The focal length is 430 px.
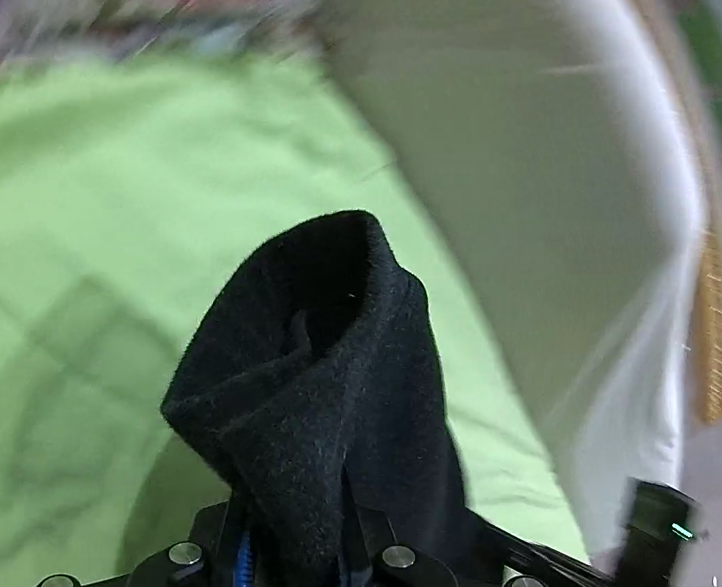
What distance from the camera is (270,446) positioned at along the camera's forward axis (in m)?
0.080

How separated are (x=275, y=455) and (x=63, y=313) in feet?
0.486

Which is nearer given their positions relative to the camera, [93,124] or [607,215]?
[93,124]

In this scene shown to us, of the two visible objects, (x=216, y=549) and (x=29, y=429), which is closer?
(x=216, y=549)

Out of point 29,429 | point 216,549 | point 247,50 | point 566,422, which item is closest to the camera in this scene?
point 216,549

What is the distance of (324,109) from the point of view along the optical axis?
41.8cm

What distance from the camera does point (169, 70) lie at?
25.9cm

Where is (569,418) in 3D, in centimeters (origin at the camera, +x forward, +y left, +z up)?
(65.8, -37.1, -19.8)

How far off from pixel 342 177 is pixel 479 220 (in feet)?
0.623

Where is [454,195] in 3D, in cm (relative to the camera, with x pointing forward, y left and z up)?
(50.8, -11.6, 12.1)

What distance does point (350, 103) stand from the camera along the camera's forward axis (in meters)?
0.473

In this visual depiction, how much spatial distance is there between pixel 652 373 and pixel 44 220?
846 mm

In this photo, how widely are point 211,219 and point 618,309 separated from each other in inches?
20.07

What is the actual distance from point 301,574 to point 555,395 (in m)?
0.641

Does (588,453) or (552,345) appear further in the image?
(588,453)

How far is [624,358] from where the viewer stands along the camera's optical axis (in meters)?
0.598

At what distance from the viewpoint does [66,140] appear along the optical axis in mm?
181

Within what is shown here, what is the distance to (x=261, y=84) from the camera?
14.10 inches

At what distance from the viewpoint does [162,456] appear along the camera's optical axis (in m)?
0.184

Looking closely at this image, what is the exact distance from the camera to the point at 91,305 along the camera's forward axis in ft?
0.579

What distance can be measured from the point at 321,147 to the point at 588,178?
0.998 ft

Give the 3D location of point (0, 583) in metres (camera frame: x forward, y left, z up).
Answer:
(0.092, 0.140, -0.110)

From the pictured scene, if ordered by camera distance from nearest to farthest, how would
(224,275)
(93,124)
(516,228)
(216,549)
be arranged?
(216,549) < (93,124) < (224,275) < (516,228)
